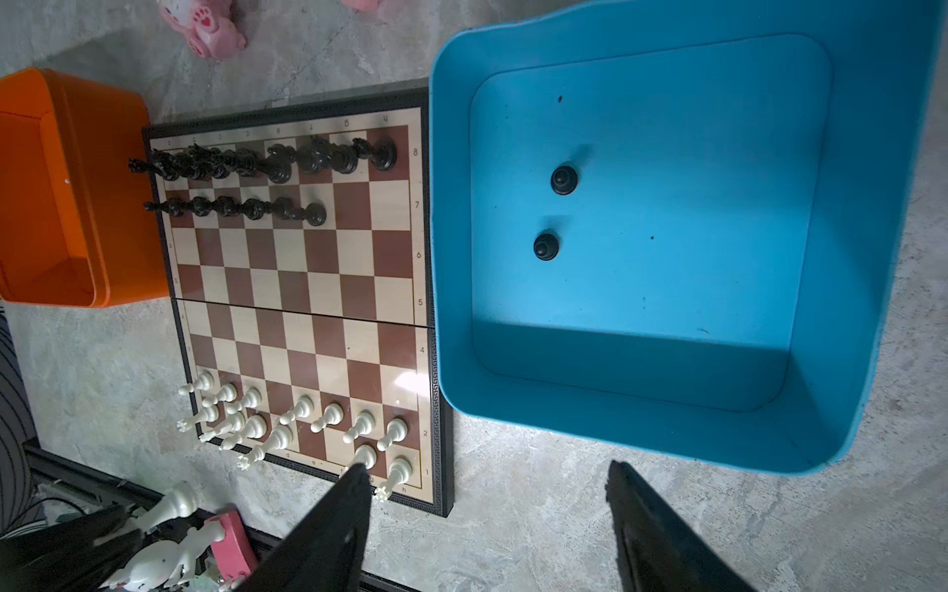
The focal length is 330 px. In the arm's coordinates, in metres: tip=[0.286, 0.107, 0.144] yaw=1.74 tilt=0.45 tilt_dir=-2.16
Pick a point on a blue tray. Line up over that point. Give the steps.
Blue tray: pixel (872, 204)
Spot straight below the gripper: (550, 340)
Gap right in the picture ≈ 0.126 m
Gap up in the picture ≈ 0.076 m
Picture right, in the arm's axes = (cos(yaw), sin(yaw)) = (cos(1.74), sin(1.74)) = (-0.168, 0.986)
Picture up, in the arm's axes = (-sin(yaw), cos(yaw)) = (-0.986, -0.168)
Move = gap right × picture right + gap up × picture up = 0.126 × (-0.168, 0.986) + 0.076 × (-0.986, -0.168) = (-0.096, 0.111) m
Goal = tip + move = (0.286, 0.107) + (-0.096, 0.111) = (0.190, 0.218) m
Length of the move = √((-0.096)² + 0.111²) = 0.147 m
Lined up before moving (within 0.02 m)? 0.147 ≥ 0.02, so no
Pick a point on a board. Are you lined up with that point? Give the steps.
Board: pixel (308, 287)
Spot straight below the gripper: (550, 340)
Gap right in the picture ≈ -0.187 m
Gap up in the picture ≈ 0.025 m
Picture right, in the arm's axes = (cos(yaw), sin(yaw)) = (cos(1.74), sin(1.74)) = (-0.168, 0.986)
Picture up, in the arm's axes = (-sin(yaw), cos(yaw)) = (-0.986, -0.168)
Move = gap right × picture right + gap up × picture up = -0.187 × (-0.168, 0.986) + 0.025 × (-0.986, -0.168) = (0.007, -0.189) m
Goal = tip + move = (0.286, 0.107) + (0.007, -0.189) = (0.293, -0.082) m
Length of the move = √(0.007² + (-0.189)²) = 0.189 m
Lined up (within 0.02 m)? 0.189 ≥ 0.02, so no
